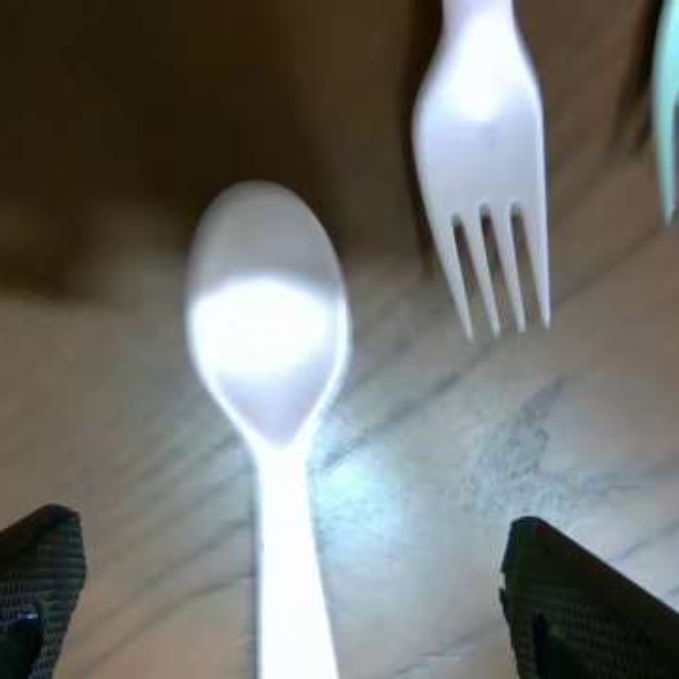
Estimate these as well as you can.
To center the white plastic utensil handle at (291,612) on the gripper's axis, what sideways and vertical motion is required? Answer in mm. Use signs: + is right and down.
(1, 60)
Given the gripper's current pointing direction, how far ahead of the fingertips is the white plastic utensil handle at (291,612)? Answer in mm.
43
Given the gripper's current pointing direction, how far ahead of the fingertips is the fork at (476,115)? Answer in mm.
54
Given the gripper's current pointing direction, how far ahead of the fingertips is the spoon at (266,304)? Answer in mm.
42
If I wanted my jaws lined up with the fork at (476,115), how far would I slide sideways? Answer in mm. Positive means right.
36
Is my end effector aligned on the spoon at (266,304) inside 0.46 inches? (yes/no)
No
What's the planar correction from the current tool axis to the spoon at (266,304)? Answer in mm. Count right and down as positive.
(-4, -26)
